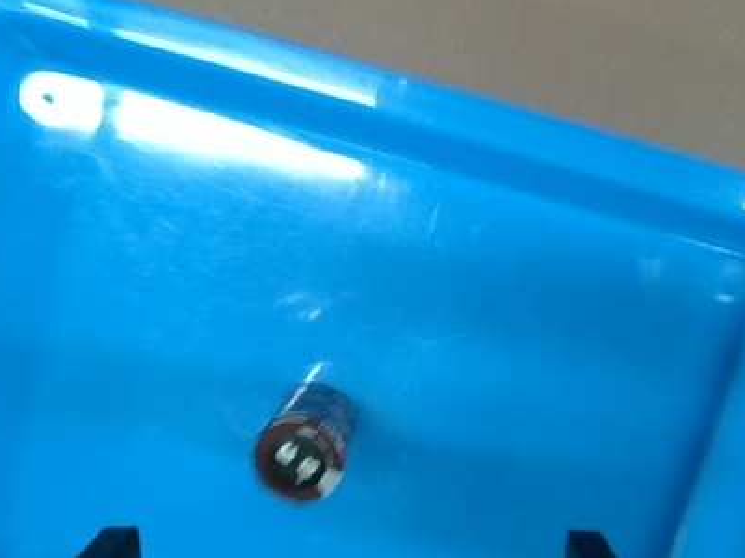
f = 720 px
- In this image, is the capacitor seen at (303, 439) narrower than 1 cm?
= no
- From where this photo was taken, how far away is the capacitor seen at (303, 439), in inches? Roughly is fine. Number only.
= 9
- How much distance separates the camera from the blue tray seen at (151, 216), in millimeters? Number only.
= 266
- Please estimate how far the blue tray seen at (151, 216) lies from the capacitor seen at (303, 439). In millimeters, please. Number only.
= 102
